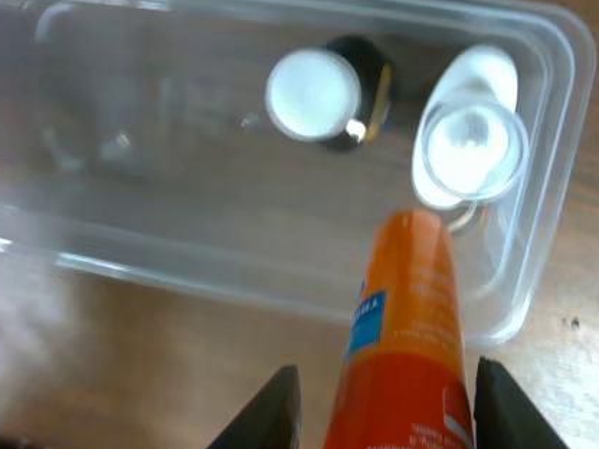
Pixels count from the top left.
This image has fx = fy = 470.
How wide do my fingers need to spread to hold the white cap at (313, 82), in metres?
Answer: ~0.033 m.
